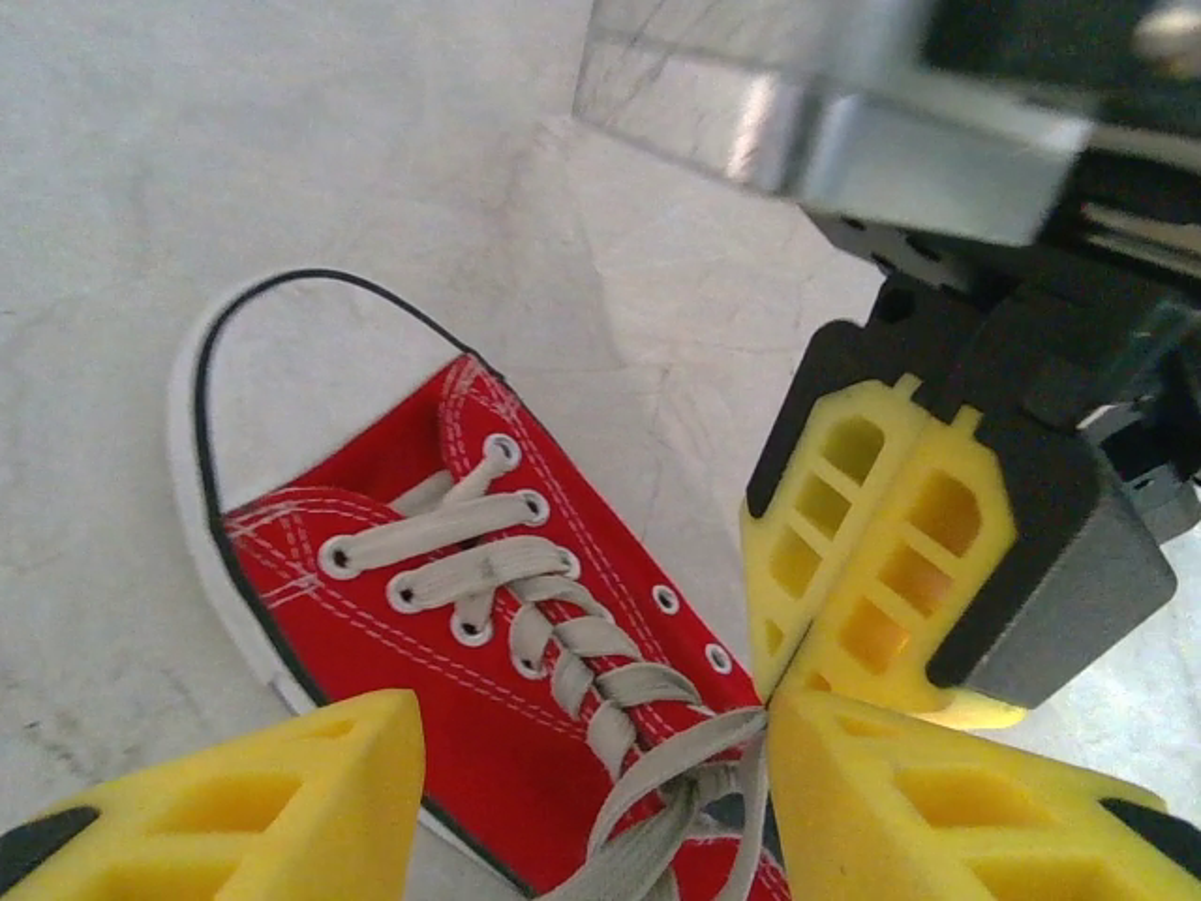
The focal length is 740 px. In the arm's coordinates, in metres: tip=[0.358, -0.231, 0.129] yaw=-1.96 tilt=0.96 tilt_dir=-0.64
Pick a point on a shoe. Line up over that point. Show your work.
Shoe: pixel (395, 530)
Going straight down, the gripper lands at: (476, 768)
Gap right in the picture ≈ -0.024 m
Gap up in the picture ≈ 0.048 m
Picture right, in the arm's axes = (cos(yaw), sin(yaw)) = (cos(-1.96), sin(-1.96)) = (-0.379, -0.925)
Picture up, in the arm's axes = (-sin(yaw), cos(yaw)) = (0.925, -0.379)
Move = gap right × picture right + gap up × picture up = -0.024 × (-0.379, -0.925) + 0.048 × (0.925, -0.379) = (0.053, 0.004) m
Target = tip + move = (0.358, -0.231) + (0.053, 0.004) = (0.411, -0.227) m
Length of the move = √(0.053² + 0.004²) = 0.053 m
Already lined up (within 0.02 m)? 0.053 ≥ 0.02, so no
